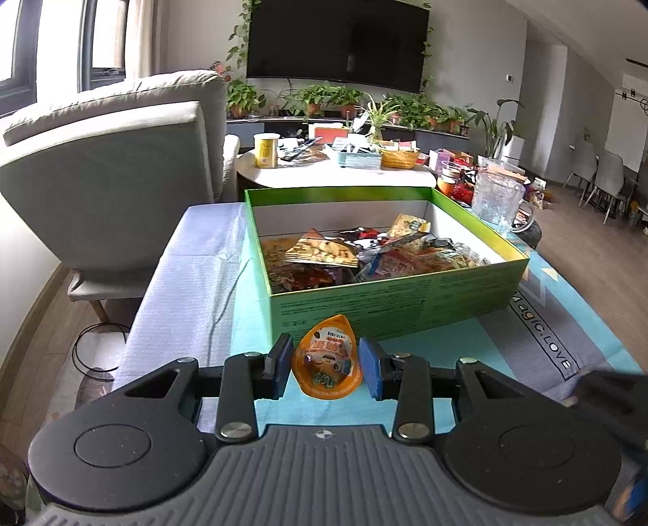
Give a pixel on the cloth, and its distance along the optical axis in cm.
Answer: (534, 348), 26 cm
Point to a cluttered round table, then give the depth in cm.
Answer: (317, 177), 93 cm
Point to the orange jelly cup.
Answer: (327, 358)
